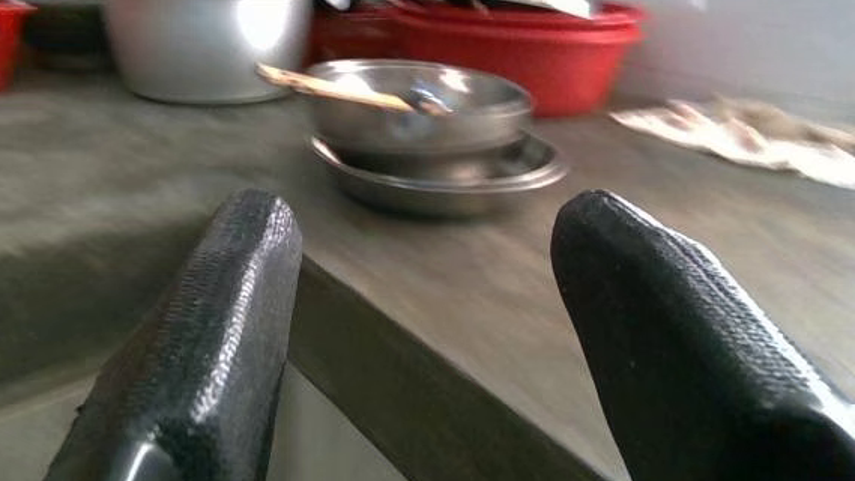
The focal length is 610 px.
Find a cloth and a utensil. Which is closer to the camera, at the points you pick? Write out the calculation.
Cloth: at (750, 133), depth ≈ 59.3 cm
Utensil: at (499, 182), depth ≈ 37.1 cm
Compare the depths: 37.1 < 59.3
Closer: utensil
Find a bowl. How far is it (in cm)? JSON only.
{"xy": [505, 114], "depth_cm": 38.3}
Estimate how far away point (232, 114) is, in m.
0.579
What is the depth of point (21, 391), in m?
0.329
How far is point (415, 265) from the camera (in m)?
0.322
